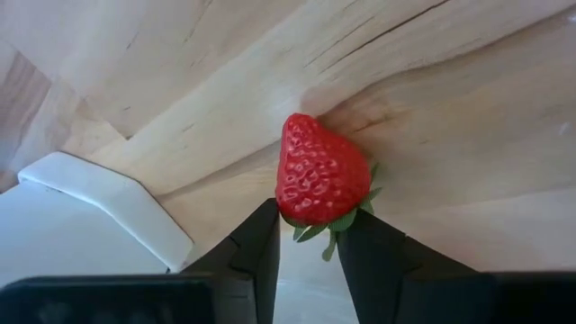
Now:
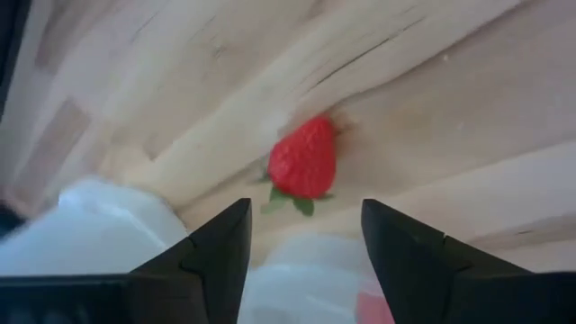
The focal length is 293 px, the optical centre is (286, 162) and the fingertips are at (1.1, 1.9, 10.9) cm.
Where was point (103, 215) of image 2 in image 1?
[67, 201]
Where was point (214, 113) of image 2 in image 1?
[203, 87]
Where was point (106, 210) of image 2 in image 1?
[71, 195]
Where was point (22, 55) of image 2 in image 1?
out of view
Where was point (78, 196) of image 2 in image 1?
[39, 176]
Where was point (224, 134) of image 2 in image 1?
[217, 114]
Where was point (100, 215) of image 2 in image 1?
[64, 201]
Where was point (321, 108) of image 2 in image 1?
[349, 90]
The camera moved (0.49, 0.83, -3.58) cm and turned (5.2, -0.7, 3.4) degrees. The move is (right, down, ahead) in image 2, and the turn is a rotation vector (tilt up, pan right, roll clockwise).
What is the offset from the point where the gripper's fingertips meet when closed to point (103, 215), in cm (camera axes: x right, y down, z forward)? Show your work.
In image 1: (67, 201)
Lens distortion: small
Corrected for the turn = (67, 201) rotated by (-5.2, 0.7, -3.4) degrees = (72, 241)
Disparity in x = 72 − 103 = -31 px
Pixels from centre = 72 − 286 = -214 px
Depth = (focal length × move right − pixels from centre × move ahead) / disparity = (293 × 0.49 − (-214) × (-3.58)) / (-31) = (143.57 − 766.12) / (-31) = -622.55 / (-31) = 20.1 cm
Right of the camera ≈ -12.8 cm
Down from the camera ≈ 3.7 cm
From the fingertips = (right, down, depth) − fingertips = (-12.8, 3.7, 20.1) − (1.1, 1.9, 10.9) = (-13.9, 1.8, 9.2) cm
Is that point where the fingertips would close? no
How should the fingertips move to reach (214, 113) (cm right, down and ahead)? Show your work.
In image 1: (203, 87)
Lens distortion: small
Corrected for the turn = (203, 87) rotated by (-5.2, 0.7, -3.4) degrees = (205, 120)
Disparity in x = 205 − 214 = -9 px, too small to triangulate
Depth ≈ 15.4 cm
Right of the camera = (x − centre x) × depth / focal length = (214 − 286) × 15.4 / 293 = -3.8 cm
Down from the camera = (y − centre y) × depth / focal length = (113 − 162) × 15.4 / 293 = -2.6 cm
From the fingertips = (right, down, depth) − fingertips = (-3.8, -2.6, 15.4) − (1.1, 1.9, 10.9) = (-4.9, -4.5, 4.5) cm
Is that point where the fingertips would close? no
